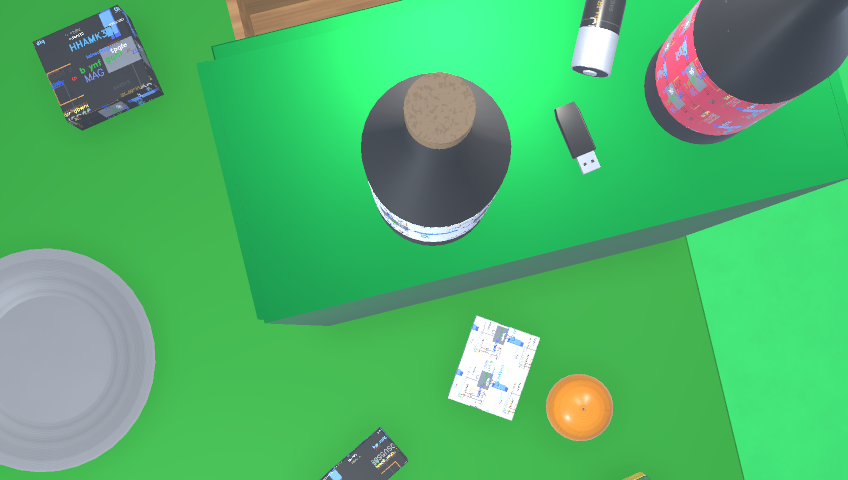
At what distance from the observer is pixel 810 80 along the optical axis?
64.4 cm

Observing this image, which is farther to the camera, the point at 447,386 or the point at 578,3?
the point at 447,386

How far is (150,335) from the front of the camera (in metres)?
1.404

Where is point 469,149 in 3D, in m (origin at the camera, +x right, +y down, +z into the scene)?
(0.021, -0.042, 0.598)

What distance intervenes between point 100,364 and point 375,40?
2.351 ft

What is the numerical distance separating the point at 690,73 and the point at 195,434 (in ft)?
2.846

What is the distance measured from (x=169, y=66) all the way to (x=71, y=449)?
0.438 meters

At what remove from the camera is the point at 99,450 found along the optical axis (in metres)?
1.396

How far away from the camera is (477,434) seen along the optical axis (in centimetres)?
141.9

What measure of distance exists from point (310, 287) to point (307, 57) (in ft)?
0.493

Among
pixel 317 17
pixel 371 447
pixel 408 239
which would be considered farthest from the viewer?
pixel 371 447

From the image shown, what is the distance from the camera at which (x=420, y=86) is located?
533mm

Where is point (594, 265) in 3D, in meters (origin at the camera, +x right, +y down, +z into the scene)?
(0.190, 0.028, 1.432)

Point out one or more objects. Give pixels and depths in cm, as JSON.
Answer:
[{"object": "battery", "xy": [598, 37], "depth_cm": 81.4}]

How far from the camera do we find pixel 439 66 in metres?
0.839

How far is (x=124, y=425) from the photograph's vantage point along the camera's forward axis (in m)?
1.399

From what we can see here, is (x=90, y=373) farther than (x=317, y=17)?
Yes

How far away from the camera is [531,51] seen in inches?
33.05
